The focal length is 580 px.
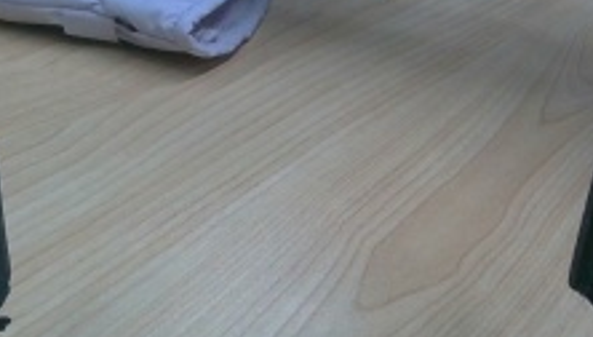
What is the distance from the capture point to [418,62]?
0.911ft

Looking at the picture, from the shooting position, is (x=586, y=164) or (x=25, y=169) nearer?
(x=25, y=169)

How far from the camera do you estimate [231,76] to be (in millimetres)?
256

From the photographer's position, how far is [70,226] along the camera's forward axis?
176 mm

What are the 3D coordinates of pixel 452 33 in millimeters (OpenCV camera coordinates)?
(79, -69, 304)

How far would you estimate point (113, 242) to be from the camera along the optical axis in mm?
173

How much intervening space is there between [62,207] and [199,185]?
0.149 ft

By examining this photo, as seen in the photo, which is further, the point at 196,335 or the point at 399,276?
the point at 399,276

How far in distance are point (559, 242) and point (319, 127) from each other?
92 mm

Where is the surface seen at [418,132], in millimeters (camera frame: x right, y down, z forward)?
(47, -14, 232)

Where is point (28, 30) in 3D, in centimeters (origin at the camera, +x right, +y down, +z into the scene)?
(-13.5, -6.9, 27.8)

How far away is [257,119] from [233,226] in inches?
2.40

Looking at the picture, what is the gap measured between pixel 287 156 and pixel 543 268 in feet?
0.295

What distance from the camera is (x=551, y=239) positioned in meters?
0.191

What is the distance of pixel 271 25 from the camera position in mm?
298

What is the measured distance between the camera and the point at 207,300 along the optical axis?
159 millimetres

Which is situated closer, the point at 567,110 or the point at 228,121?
the point at 228,121

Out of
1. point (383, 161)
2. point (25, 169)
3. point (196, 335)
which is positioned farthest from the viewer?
point (383, 161)

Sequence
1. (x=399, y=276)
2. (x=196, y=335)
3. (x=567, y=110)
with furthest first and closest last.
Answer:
1. (x=567, y=110)
2. (x=399, y=276)
3. (x=196, y=335)

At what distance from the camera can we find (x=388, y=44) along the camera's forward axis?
0.291 meters

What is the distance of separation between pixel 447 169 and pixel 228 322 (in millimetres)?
102

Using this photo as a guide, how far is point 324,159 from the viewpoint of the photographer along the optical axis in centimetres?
21.4

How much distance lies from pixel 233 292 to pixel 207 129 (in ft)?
0.262
